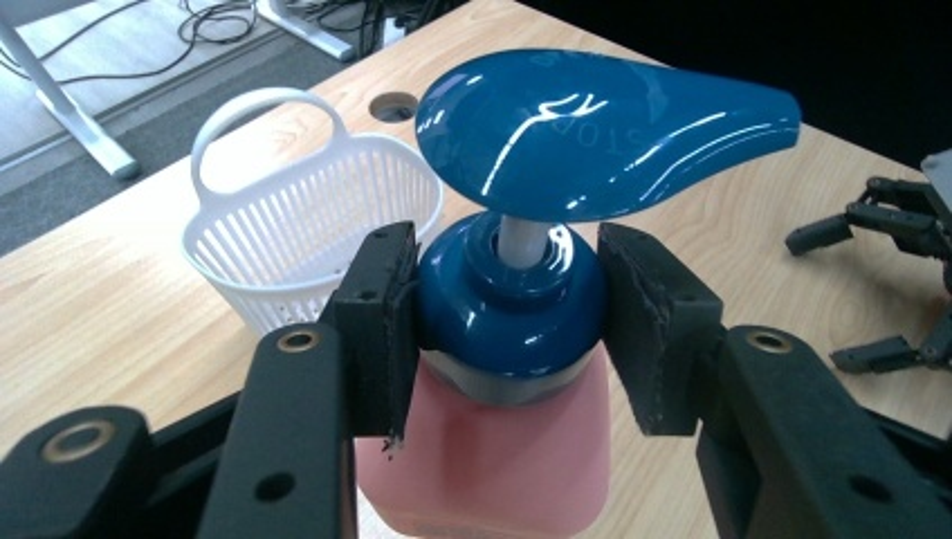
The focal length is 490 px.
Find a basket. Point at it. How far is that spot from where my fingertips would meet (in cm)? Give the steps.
Where the fingertips would meet: at (519, 278), depth ≈ 11.2 cm
Basket: at (272, 236), depth ≈ 30.5 cm
Ahead = object depth - fingertip depth = 30.5 - 11.2 = 19.3 cm
Right of the fingertips ≈ -13.7 cm
Down from the fingertips ≈ -2.3 cm
Total distance = √(ahead² + right² + down²) = √(19.3² + (-13.7)² + (-2.3)²) = 23.8 cm
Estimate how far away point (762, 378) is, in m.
0.06
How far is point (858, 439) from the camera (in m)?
0.05
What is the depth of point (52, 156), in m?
1.32
